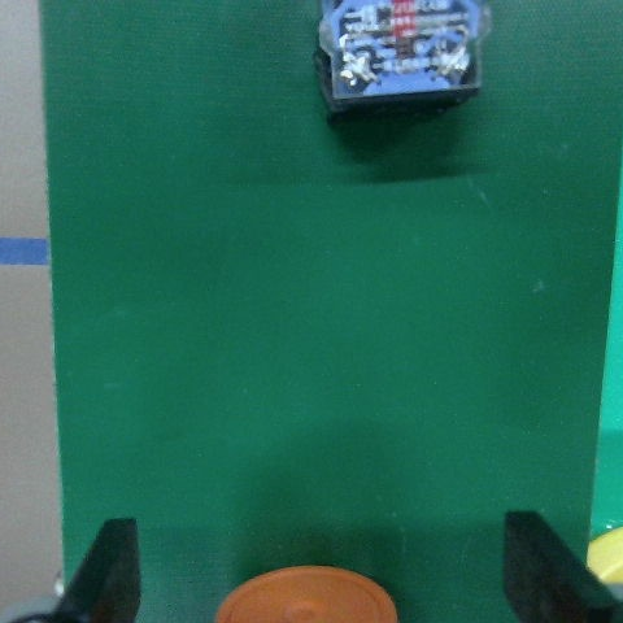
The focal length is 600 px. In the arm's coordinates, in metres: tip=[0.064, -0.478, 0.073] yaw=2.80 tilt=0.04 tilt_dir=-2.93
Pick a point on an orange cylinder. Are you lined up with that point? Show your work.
Orange cylinder: at (301, 600)
Where the gripper would land: (313, 515)
Error right in the image ≈ -0.004 m
Error up in the image ≈ -0.023 m
Image right, in the arm's axes = (cos(yaw), sin(yaw)) = (cos(2.80), sin(2.80)) = (-0.942, 0.335)
Image up, in the arm's axes = (-sin(yaw), cos(yaw)) = (-0.335, -0.942)
Move = error right × image right + error up × image up = -0.004 × (-0.942, 0.335) + (-0.023) × (-0.335, -0.942) = (0.011, 0.020) m
Goal = tip + move = (0.064, -0.478) + (0.011, 0.020) = (0.075, -0.458) m
Distance to move = √(0.011² + 0.020²) = 0.023 m
Lined up (within 0.02 m)? 0.023 ≥ 0.02, so no
